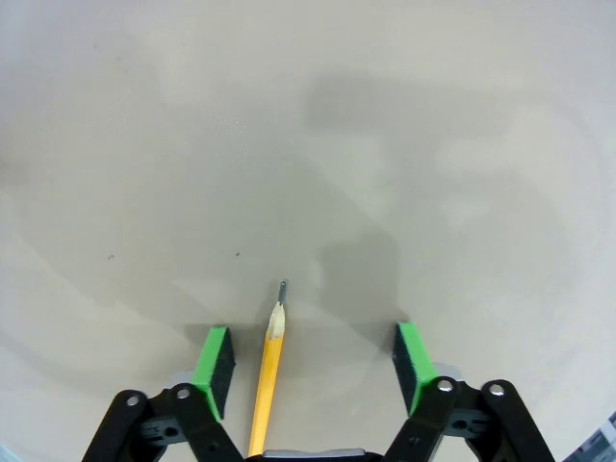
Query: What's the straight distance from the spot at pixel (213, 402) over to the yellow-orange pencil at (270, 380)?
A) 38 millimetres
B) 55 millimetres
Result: B)
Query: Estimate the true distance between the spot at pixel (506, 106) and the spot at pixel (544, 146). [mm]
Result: 26 millimetres
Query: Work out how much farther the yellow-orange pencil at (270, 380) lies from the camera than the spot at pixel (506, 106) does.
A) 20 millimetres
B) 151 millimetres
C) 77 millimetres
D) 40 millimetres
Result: D)
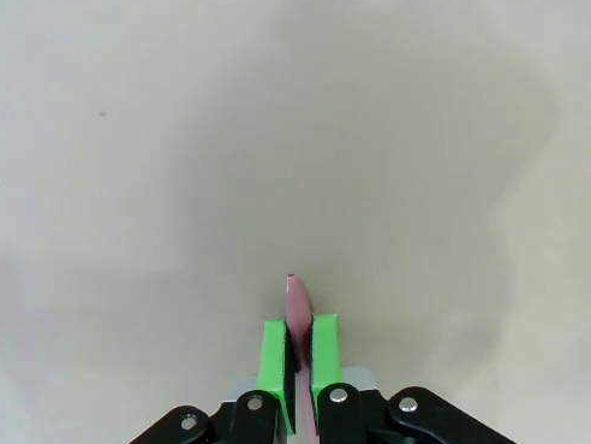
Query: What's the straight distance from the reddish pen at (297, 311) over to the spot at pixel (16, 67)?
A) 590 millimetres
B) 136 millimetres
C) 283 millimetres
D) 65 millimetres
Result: B)
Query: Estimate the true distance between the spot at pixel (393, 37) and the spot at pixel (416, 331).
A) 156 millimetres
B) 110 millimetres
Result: B)
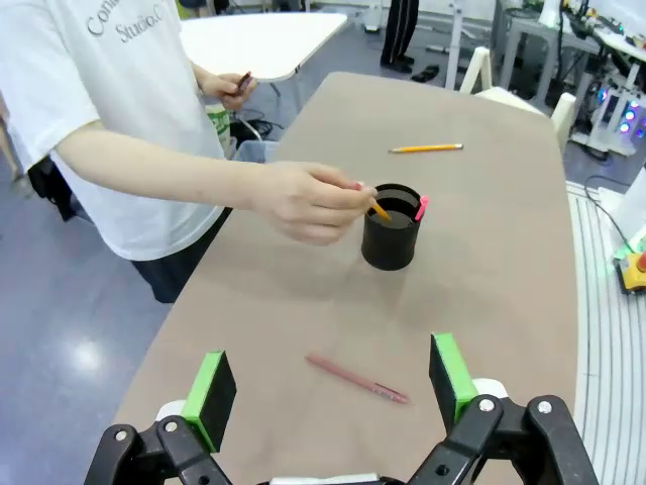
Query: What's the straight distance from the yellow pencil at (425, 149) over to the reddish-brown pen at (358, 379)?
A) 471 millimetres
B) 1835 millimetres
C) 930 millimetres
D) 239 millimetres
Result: A)
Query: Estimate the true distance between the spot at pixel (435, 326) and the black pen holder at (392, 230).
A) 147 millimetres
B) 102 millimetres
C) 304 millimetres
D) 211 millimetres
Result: A)
